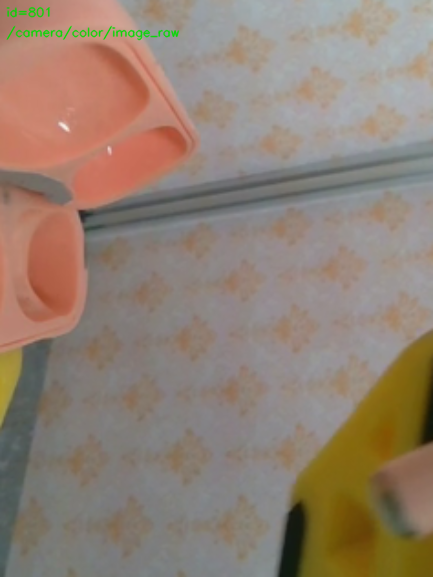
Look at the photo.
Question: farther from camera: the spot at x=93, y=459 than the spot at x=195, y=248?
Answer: No.

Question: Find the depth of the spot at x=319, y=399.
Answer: 24.9 inches.

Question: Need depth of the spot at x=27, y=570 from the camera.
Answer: 25.3 inches.

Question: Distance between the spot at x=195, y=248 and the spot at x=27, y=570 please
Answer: 16.6 inches.

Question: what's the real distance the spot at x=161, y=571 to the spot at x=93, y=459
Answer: 5.8 inches.

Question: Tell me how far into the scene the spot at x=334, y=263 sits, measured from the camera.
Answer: 27.8 inches.

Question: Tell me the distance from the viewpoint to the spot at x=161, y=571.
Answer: 23.5 inches.

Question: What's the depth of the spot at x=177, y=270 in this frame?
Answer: 30.5 inches.

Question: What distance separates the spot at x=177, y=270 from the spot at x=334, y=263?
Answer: 8.1 inches.

